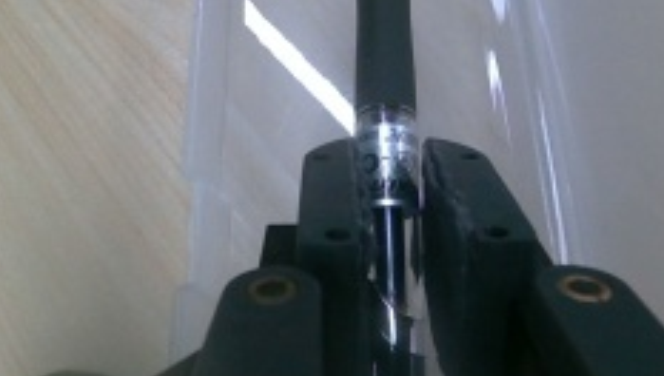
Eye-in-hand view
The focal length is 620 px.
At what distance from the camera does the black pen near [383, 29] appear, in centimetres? Looks like 11 centimetres.
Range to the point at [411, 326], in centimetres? Estimated at 9 centimetres.
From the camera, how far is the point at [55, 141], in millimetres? Looks like 152 millimetres.
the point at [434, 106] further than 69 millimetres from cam yes
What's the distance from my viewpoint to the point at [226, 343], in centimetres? Somewhere near 6 centimetres.
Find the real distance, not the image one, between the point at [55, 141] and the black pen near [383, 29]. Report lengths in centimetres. ~9 centimetres
